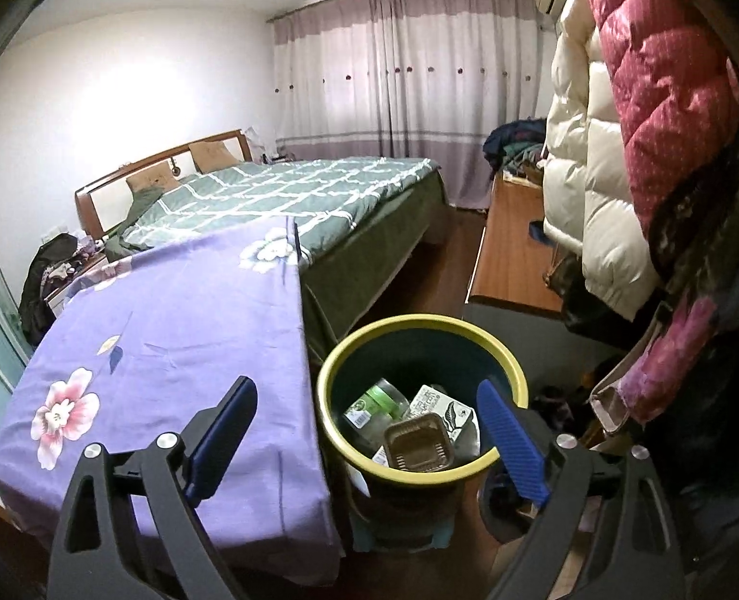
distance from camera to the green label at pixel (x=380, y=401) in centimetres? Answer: around 34.0 cm
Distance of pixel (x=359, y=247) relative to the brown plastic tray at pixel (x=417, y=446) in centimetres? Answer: around 87.9 cm
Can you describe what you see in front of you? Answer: I see a bedroom with a bed under a green and white checked cover, a purple floral cloth in the foreground, a bin holding some discarded packaging between my gripper's fingers, and coats hanging on the right.
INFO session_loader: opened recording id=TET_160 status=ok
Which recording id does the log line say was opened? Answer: The log line says the recording id is TET_160.
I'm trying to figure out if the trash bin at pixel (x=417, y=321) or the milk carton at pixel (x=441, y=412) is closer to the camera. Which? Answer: the milk carton
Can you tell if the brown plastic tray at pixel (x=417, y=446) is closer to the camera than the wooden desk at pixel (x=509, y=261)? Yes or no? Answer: yes
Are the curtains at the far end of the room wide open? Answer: No, the curtains are drawn closed.
